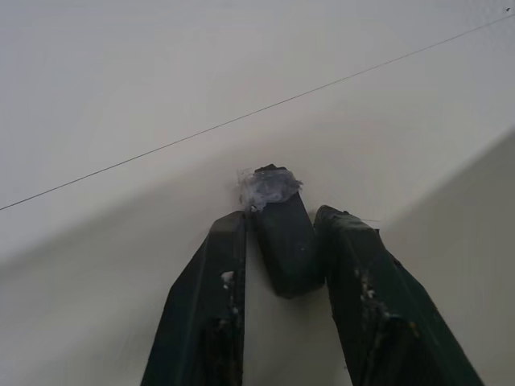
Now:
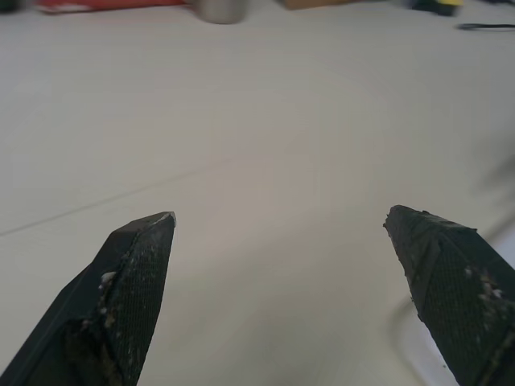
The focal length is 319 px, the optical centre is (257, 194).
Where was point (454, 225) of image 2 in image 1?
on the gripper
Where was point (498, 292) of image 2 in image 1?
on the gripper
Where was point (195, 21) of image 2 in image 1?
out of view
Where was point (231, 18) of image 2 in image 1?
out of view
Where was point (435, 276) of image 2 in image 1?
on the gripper
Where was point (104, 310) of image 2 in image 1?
on the gripper
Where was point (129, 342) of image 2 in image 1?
on the gripper
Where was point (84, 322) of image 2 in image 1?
on the gripper
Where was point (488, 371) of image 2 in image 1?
on the gripper
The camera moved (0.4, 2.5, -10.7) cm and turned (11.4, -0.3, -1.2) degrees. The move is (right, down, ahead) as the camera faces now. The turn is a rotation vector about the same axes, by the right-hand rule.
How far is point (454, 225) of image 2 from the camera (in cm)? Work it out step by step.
Same point in image 1: it moves with the camera, so can't triangulate
Estimated depth: about 7.8 cm
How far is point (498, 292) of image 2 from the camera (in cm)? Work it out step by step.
Same point in image 1: it moves with the camera, so can't triangulate
Estimated depth: about 5.8 cm
